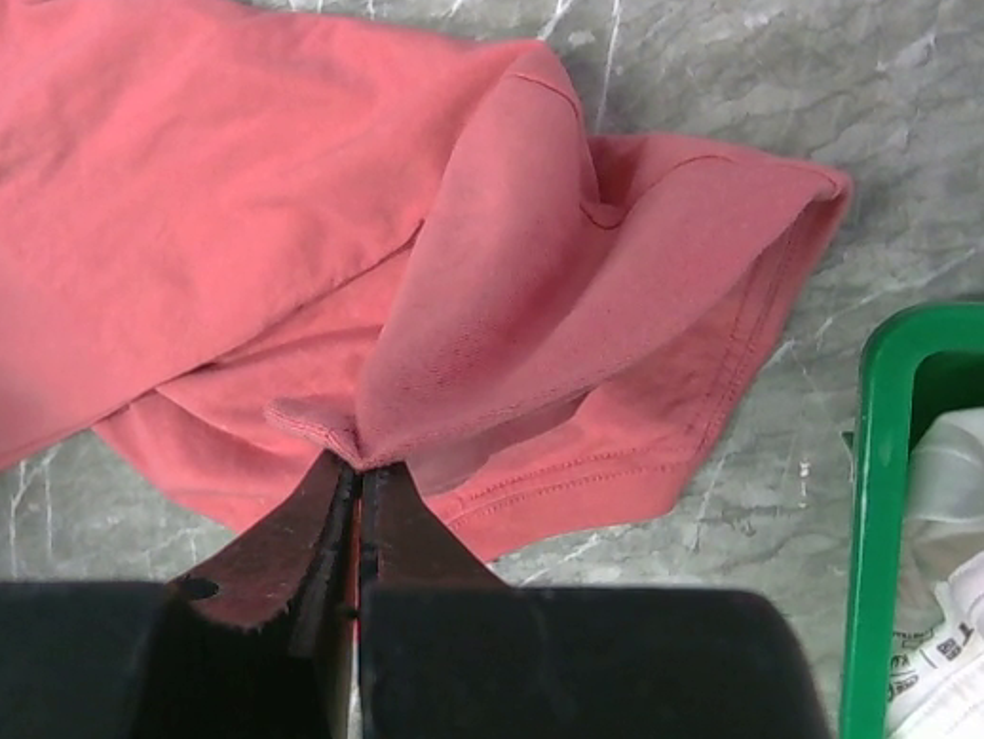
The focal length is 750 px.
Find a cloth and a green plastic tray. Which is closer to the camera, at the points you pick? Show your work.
Cloth: at (221, 234), depth ≈ 33.5 cm
Green plastic tray: at (922, 361), depth ≈ 20.7 cm
Compare the depths: 20.7 < 33.5
Closer to the camera: green plastic tray
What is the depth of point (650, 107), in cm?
26.9
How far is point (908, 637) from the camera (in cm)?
22.5
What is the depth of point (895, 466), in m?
0.207
